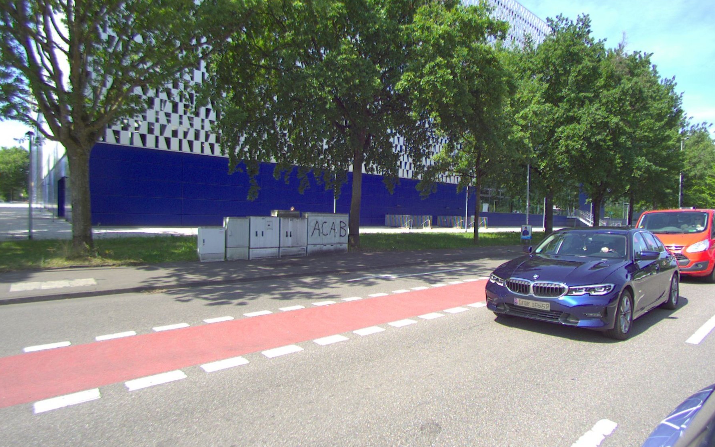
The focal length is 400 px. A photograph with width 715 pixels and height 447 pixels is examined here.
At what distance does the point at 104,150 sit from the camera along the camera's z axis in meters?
23.4

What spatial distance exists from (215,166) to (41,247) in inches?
586

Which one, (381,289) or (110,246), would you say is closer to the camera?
(381,289)

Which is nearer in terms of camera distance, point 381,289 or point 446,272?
point 381,289

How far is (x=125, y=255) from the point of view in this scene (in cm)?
1183

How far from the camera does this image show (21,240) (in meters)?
14.9

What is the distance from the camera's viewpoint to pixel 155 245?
15.5m

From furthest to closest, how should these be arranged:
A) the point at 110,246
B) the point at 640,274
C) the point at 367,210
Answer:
the point at 367,210, the point at 110,246, the point at 640,274

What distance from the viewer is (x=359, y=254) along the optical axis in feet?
53.0

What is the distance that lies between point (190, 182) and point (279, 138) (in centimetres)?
1044

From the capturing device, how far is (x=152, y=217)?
82.5 ft

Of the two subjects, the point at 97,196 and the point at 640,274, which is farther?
the point at 97,196

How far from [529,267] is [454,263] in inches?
362

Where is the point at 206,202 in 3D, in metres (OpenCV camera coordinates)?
(-10.38, -1.41, 27.36)

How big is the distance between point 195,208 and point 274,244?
48.9ft

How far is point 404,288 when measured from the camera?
30.0 ft

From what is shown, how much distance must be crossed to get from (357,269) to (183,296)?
19.7 ft

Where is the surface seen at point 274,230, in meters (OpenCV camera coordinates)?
(-2.99, 0.25, 14.37)

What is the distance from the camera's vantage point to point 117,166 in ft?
78.1

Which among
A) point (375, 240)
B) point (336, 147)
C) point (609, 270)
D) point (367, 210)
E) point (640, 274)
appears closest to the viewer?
point (609, 270)

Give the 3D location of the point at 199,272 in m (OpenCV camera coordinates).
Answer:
(-4.31, 1.29, 10.86)

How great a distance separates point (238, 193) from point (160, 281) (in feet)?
65.8

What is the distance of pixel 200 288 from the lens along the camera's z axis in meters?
9.19
